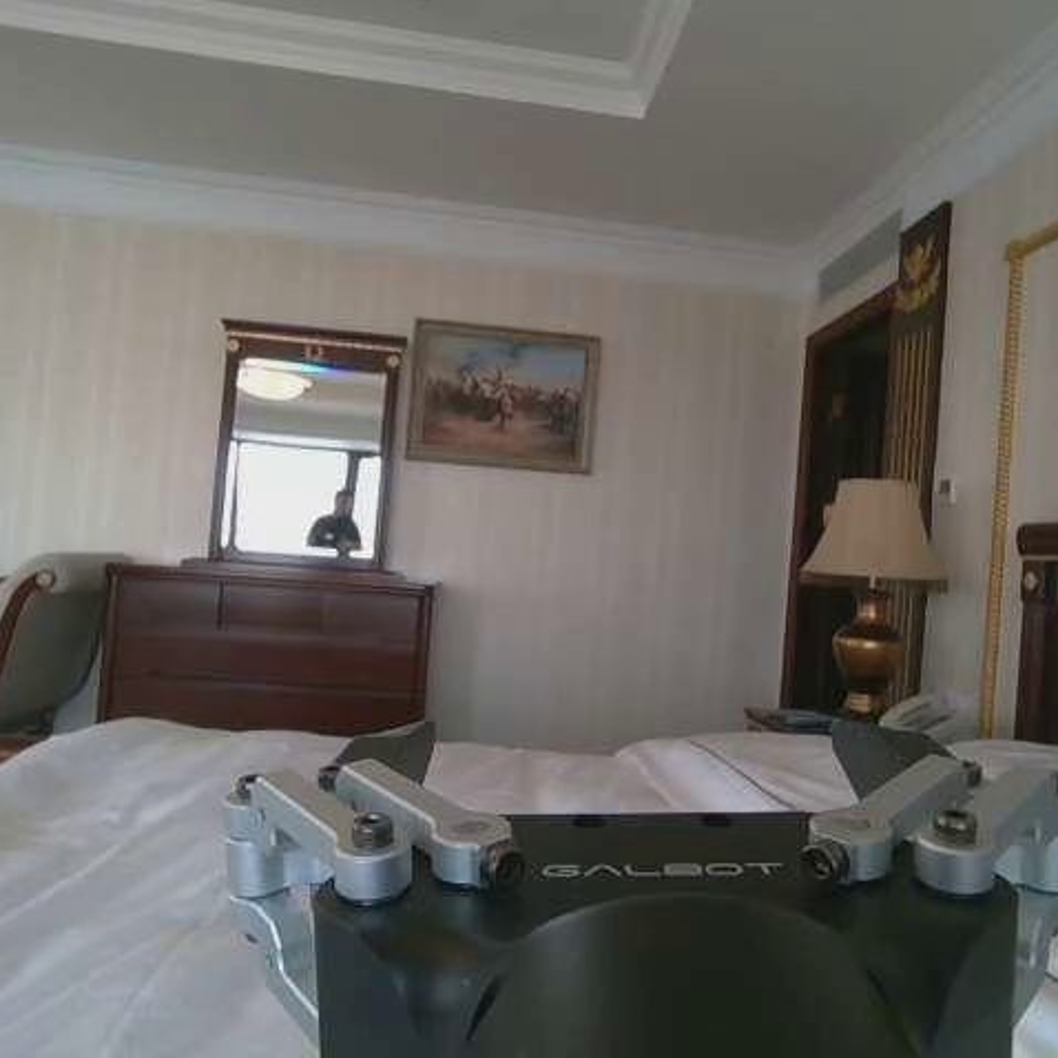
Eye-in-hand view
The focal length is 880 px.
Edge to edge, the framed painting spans 0.8 m.
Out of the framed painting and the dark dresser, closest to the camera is the dark dresser.
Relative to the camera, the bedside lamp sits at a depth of 2.6 m.
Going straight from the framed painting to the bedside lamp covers 1.8 m.
